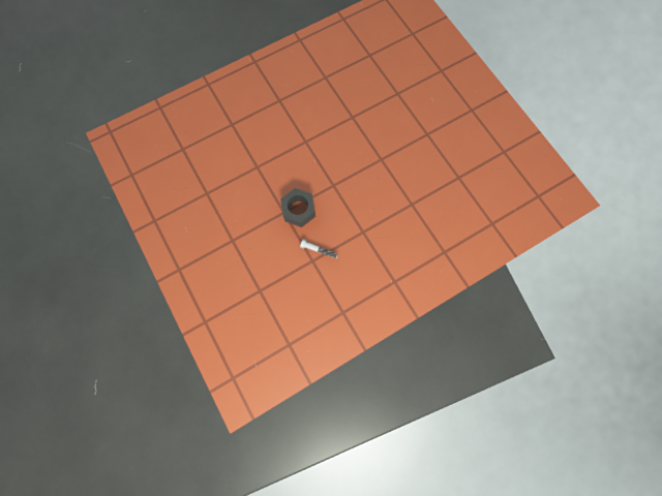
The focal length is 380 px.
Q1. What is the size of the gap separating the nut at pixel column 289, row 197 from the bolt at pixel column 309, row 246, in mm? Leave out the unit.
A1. 14

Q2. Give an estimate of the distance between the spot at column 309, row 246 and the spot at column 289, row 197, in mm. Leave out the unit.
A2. 53

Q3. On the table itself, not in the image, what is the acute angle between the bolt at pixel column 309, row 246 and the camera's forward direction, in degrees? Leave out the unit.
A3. 69

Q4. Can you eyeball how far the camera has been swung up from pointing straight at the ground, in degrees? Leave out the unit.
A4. 14

